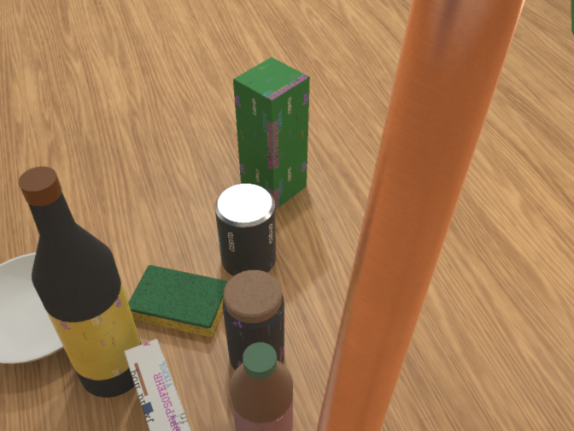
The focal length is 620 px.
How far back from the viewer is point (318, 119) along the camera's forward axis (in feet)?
3.446

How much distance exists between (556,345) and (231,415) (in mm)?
398

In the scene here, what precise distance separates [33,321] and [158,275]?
0.160 meters

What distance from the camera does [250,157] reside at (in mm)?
863

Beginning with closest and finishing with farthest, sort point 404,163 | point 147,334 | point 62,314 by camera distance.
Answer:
point 404,163 < point 62,314 < point 147,334

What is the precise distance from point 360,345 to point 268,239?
43.3cm

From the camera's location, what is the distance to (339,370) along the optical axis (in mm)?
371

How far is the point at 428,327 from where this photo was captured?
760 millimetres

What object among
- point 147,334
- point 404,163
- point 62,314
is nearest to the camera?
point 404,163

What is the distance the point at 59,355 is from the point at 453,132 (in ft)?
2.036

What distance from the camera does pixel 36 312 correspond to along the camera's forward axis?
2.535ft

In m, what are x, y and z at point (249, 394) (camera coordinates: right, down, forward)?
(-0.033, 0.161, 0.556)

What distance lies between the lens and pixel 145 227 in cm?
87.8

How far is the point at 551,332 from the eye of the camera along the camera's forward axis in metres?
0.755

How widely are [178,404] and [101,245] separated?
0.557ft

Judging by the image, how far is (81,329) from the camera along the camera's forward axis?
1.964 feet

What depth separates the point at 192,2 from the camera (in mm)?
1332

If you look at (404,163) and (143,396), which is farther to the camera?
(143,396)

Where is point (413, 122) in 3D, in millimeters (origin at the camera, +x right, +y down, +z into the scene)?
(54, -39, 259)

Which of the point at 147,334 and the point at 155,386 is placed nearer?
the point at 155,386

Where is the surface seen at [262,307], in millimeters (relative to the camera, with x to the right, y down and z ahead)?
(-25, 93, 627)

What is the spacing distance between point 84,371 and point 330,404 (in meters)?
0.365
